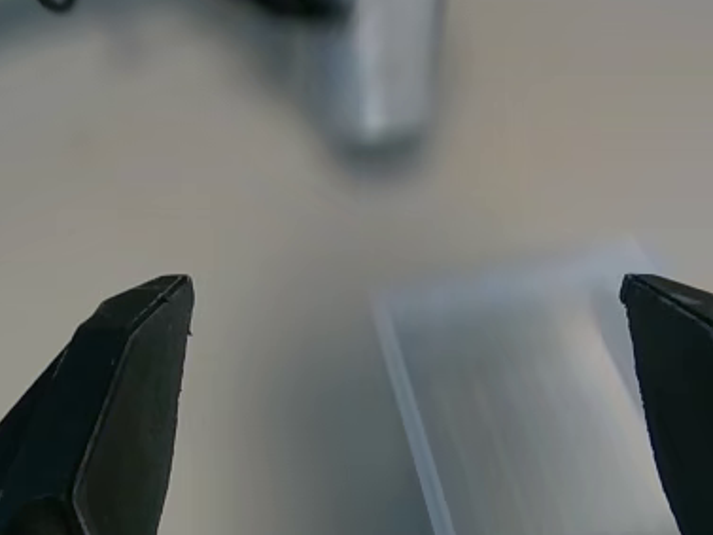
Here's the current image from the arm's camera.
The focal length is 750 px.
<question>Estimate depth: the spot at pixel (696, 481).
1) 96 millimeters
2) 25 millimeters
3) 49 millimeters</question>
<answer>1)</answer>
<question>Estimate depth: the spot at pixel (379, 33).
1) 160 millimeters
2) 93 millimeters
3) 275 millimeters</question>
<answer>3)</answer>
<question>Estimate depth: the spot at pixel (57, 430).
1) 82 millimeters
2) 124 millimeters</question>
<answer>1)</answer>
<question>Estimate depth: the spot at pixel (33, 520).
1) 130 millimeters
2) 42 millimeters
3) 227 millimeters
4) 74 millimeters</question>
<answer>4)</answer>
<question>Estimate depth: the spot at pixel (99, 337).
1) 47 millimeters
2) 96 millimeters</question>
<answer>2)</answer>
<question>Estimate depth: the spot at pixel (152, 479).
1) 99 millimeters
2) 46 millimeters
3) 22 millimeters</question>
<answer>1)</answer>
